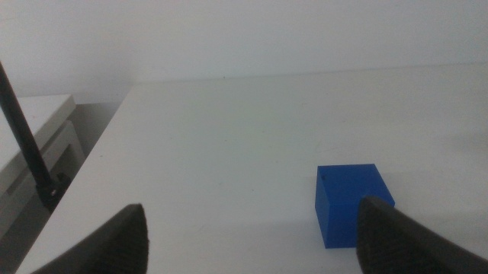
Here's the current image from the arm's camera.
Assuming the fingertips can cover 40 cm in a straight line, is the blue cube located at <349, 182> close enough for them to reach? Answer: yep
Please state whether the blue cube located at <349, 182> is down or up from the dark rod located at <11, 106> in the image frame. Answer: down
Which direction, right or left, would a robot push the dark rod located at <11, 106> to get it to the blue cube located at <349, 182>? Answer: right
